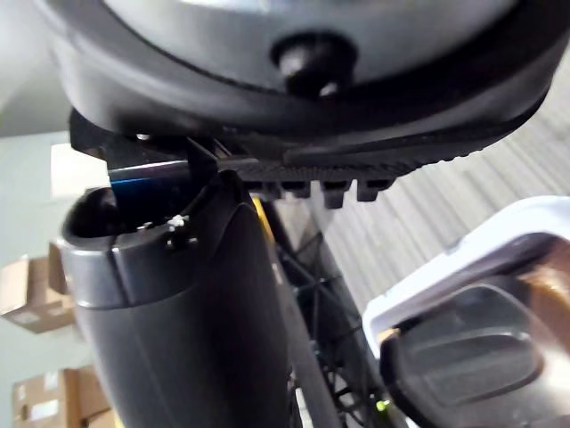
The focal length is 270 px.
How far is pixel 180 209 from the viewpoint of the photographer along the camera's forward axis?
0.06 meters

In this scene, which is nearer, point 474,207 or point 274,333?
point 274,333

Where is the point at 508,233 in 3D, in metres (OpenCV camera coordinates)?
(0.171, 0.012, 0.212)

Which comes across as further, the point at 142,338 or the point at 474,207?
the point at 474,207

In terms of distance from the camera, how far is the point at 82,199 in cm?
6.4

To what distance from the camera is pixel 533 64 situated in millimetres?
52

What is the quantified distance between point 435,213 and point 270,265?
0.95m

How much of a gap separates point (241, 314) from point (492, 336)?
0.28 metres

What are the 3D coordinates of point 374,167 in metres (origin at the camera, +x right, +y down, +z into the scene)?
(0.023, -0.014, 0.076)

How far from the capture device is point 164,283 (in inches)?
2.01

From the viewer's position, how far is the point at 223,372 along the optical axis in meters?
0.06

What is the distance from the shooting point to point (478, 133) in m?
0.06

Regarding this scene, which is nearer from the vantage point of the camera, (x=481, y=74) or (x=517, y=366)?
(x=481, y=74)

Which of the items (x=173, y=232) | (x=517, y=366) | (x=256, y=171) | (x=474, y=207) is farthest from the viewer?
(x=474, y=207)

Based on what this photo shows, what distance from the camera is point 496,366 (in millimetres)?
248

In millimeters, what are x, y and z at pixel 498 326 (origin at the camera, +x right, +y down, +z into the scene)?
(181, 95, 235)

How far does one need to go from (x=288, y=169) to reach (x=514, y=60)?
5.2 cm

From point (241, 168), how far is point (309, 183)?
0.88 inches

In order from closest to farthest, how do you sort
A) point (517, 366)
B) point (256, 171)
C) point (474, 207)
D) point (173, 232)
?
point (173, 232) < point (256, 171) < point (517, 366) < point (474, 207)

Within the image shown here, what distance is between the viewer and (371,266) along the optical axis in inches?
50.32

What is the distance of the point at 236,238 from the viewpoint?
0.207 feet

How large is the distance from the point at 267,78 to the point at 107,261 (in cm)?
4.6

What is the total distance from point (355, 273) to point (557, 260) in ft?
4.12
